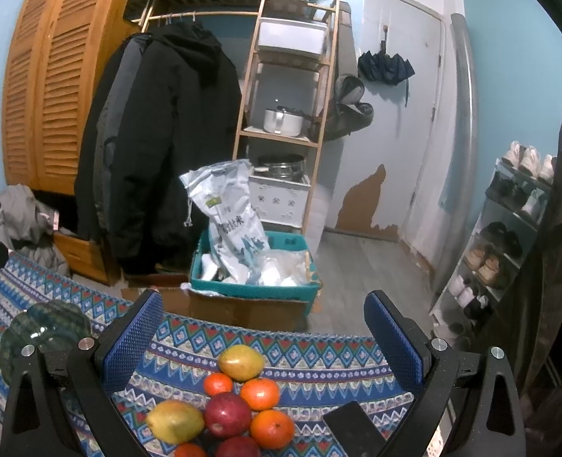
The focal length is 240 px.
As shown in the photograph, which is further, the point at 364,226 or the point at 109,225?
the point at 364,226

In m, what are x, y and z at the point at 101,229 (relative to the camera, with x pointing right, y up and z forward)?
(-0.598, -0.004, 0.654)

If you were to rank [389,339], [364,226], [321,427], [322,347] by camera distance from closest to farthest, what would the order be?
1. [389,339]
2. [321,427]
3. [322,347]
4. [364,226]

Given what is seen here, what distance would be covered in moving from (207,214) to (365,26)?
64.56 inches

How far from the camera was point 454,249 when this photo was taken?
1212 millimetres

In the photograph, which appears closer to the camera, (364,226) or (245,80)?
(245,80)

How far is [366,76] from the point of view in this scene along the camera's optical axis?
4.258 ft

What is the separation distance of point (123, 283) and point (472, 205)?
6.334ft

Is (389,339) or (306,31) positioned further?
(306,31)

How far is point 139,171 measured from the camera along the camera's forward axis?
0.566m

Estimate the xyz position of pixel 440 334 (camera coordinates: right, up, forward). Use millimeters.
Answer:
(801, -525, 928)

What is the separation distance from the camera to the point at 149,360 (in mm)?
336

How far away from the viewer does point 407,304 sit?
119.4 centimetres

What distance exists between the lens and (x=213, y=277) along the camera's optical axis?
26.16 inches

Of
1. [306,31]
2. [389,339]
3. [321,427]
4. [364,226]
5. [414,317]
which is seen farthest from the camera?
[364,226]

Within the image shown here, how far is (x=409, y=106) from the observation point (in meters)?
1.415

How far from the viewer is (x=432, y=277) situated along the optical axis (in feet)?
4.724

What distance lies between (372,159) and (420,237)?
2.332 feet

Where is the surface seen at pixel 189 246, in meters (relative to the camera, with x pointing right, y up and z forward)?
(-0.292, -0.057, 0.735)

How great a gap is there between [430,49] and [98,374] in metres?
2.157

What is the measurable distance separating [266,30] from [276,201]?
61.2 cm

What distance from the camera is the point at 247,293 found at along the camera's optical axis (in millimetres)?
619

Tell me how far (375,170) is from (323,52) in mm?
1144
